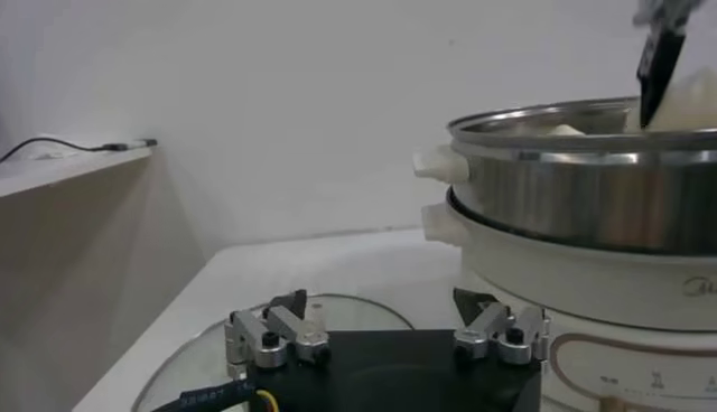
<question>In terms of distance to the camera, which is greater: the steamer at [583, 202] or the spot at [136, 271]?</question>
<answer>the spot at [136, 271]</answer>
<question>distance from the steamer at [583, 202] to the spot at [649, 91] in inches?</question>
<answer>3.5 inches</answer>
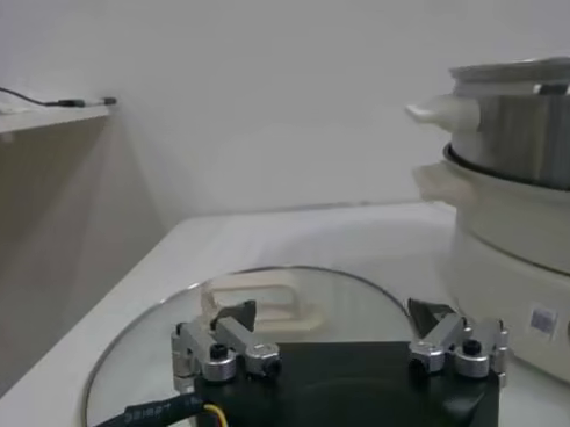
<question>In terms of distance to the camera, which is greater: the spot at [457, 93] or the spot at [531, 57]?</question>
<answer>the spot at [531, 57]</answer>
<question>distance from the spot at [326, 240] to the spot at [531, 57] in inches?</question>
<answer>16.8 inches</answer>
